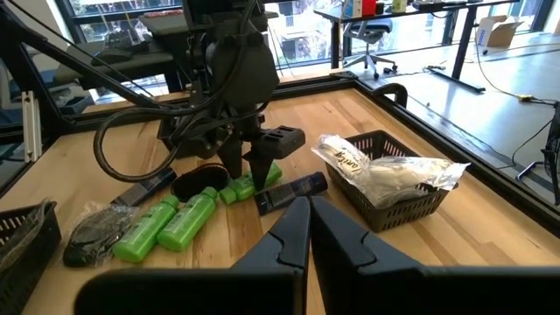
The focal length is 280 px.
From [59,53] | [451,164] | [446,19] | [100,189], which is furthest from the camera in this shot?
[446,19]

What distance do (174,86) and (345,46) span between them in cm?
289.6

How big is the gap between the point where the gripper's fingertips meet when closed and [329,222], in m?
0.028

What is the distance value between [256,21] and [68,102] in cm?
286.6

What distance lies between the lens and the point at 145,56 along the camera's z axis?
967 mm

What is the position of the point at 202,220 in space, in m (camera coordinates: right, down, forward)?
(-0.107, 0.080, 0.364)

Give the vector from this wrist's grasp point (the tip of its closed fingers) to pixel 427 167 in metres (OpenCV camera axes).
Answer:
(0.142, -0.008, 0.196)

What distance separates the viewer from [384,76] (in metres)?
3.246

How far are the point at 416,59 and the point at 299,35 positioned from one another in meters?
1.511

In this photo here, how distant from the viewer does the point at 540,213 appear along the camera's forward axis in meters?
0.335

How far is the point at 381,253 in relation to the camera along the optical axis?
2.47 inches

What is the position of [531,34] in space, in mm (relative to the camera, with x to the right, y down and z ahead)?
(3652, -1826, 4183)

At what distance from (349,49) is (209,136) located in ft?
11.582

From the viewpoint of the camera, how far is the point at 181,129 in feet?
1.013

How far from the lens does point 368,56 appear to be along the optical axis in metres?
3.397

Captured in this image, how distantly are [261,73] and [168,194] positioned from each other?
0.257 metres

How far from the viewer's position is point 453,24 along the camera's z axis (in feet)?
11.459

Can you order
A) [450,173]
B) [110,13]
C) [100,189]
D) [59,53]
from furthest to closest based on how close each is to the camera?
[110,13]
[59,53]
[100,189]
[450,173]

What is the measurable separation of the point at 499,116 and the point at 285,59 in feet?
7.598

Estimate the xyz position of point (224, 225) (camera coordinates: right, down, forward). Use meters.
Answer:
(-0.080, 0.088, 0.369)

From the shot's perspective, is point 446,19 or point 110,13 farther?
point 446,19

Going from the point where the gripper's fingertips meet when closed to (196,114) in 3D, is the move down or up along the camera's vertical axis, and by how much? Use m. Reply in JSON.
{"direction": "up", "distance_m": 0.068}

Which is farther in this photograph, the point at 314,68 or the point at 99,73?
the point at 314,68

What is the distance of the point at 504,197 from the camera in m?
0.370

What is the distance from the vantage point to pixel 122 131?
634mm

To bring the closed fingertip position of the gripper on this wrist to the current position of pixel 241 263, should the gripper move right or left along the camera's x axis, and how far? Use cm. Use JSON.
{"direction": "left", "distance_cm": 2.0}
